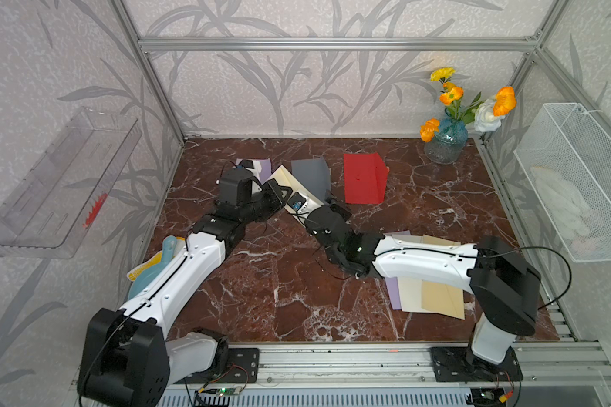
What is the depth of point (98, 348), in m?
0.40
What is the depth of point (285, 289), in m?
0.87
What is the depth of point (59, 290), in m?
0.71
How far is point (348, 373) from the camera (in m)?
0.74
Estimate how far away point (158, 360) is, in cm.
41.8
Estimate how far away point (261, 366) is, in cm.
76.5
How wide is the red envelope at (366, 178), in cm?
14.7
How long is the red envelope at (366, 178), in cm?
21.2
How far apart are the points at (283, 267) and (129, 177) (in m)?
0.54
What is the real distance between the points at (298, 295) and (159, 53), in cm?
83.8
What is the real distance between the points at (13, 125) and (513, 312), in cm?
89.6
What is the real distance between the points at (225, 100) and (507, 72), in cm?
96.6
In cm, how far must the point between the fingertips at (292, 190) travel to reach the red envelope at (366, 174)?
37.9
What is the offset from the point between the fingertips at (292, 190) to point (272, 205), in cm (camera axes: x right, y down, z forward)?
-3.9, 2.5, -9.2
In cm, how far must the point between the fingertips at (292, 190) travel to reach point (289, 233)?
21.0
